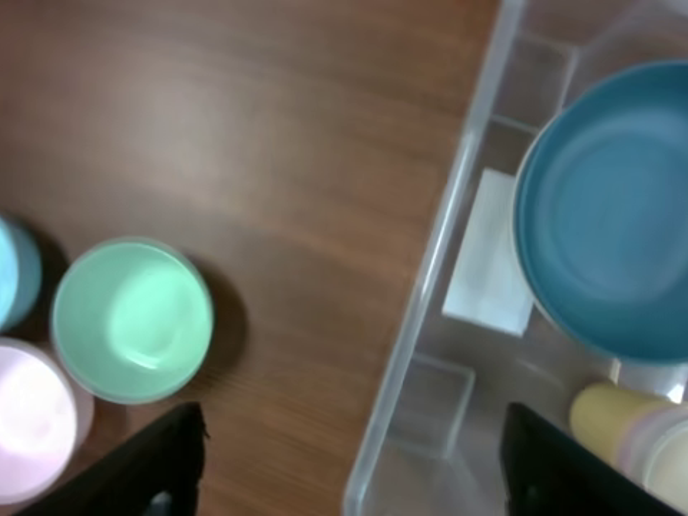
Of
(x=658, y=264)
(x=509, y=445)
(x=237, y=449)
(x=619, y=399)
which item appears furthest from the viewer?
(x=237, y=449)

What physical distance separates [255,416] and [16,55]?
36.6 centimetres

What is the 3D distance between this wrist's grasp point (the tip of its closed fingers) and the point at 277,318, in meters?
0.300

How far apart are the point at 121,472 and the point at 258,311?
1.073 ft

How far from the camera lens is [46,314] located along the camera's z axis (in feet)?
1.301

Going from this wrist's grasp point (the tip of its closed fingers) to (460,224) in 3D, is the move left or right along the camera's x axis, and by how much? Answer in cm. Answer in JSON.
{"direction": "right", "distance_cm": 9.5}

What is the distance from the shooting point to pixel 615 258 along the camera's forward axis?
1.164ft

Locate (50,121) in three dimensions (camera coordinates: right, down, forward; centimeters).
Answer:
(-24.7, -11.6, 39.6)

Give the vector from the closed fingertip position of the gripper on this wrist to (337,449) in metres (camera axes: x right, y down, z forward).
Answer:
(-0.007, 0.126, 0.292)

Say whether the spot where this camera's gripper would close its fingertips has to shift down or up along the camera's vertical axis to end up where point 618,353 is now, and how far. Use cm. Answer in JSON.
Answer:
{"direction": "down", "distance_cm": 3.2}

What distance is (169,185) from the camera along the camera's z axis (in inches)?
15.46

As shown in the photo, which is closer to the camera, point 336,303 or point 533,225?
point 533,225

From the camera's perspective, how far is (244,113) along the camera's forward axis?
15.38 inches

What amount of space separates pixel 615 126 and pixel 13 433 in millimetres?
541

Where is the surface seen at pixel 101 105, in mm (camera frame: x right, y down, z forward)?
(-204, -129, 395)

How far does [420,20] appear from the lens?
0.385 metres

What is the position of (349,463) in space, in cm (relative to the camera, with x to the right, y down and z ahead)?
(0.4, 17.2, 38.7)

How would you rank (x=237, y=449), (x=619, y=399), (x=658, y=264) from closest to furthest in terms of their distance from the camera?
(x=619, y=399) < (x=658, y=264) < (x=237, y=449)

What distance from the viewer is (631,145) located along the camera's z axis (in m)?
0.343

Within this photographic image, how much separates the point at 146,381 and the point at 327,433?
151 millimetres

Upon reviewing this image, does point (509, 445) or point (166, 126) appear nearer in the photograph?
point (509, 445)

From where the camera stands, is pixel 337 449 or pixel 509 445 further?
pixel 337 449

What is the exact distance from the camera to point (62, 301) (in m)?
0.351

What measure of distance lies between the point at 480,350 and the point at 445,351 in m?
0.030

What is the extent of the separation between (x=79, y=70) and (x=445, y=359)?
1.283 feet

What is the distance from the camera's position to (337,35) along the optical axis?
0.388 m

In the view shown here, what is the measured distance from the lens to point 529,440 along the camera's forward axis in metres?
0.079
